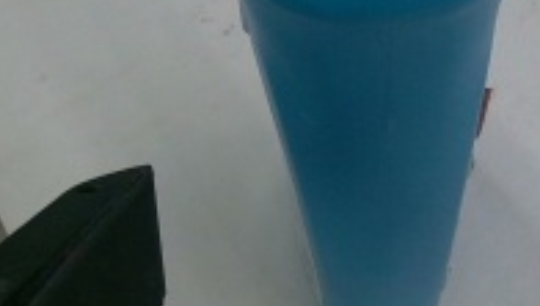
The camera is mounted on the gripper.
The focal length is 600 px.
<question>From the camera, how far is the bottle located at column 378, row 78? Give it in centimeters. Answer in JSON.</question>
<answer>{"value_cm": 8.9}</answer>
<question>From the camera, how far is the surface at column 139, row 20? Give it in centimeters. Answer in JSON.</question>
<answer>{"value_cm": 30.4}</answer>
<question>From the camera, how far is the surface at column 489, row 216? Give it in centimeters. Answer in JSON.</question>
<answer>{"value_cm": 22.1}</answer>
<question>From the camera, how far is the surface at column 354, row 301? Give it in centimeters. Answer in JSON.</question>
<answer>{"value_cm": 17.1}</answer>
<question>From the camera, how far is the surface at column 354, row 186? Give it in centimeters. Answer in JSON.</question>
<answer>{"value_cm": 11.6}</answer>
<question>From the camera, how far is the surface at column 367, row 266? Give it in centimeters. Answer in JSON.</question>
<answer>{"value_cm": 14.6}</answer>
